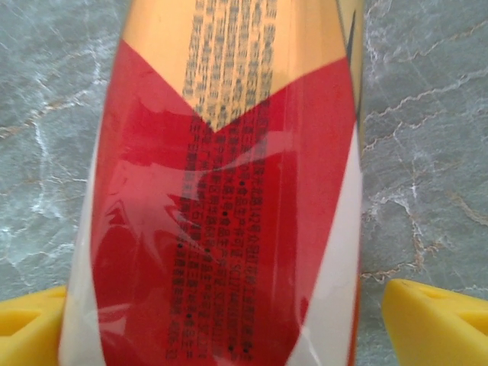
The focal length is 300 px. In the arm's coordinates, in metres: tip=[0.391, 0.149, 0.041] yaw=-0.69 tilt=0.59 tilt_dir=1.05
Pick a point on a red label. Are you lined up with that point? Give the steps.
Red label: pixel (206, 213)
Going straight down, the gripper lands at: (248, 292)
Error right in the image ≈ -0.003 m
Error up in the image ≈ 0.024 m
Image right, in the arm's axes = (cos(yaw), sin(yaw)) = (cos(-0.69), sin(-0.69)) = (0.771, -0.637)
Image up, in the arm's axes = (-sin(yaw), cos(yaw)) = (0.637, 0.771)
Move = error right * image right + error up * image up = -0.003 * (0.771, -0.637) + 0.024 * (0.637, 0.771) = (0.013, 0.020) m
Target = tip + move = (0.391, 0.149) + (0.013, 0.020) = (0.404, 0.169) m
Distance to move = sqrt(0.013^2 + 0.020^2) = 0.024 m
Lined up (within 0.02 m)? 0.024 >= 0.02, so no
